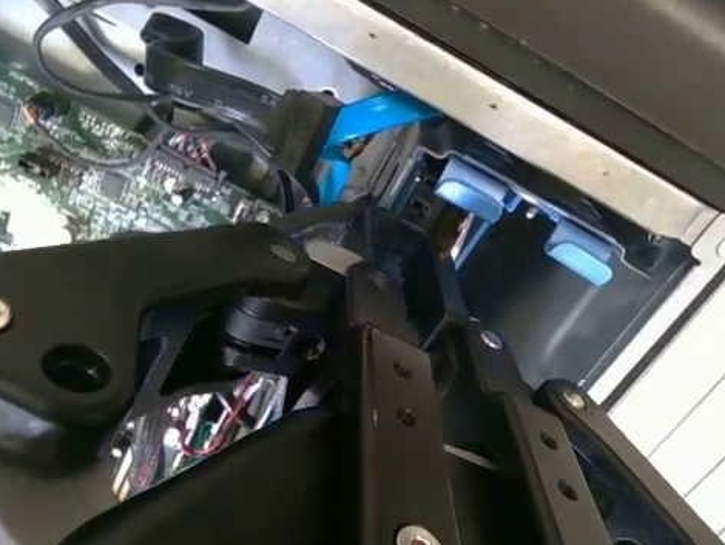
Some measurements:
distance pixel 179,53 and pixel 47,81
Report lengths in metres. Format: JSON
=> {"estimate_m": 0.193}
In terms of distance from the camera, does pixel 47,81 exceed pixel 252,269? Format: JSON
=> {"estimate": true}
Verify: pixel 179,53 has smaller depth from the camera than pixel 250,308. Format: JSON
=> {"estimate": false}
